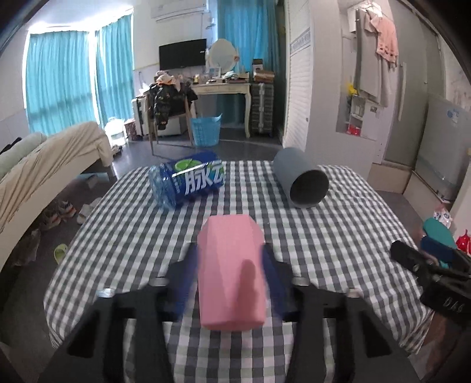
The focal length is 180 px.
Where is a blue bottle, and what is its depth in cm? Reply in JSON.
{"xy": [185, 178], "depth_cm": 25.4}
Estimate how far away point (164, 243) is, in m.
0.222
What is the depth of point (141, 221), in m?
0.253
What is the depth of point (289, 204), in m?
0.284
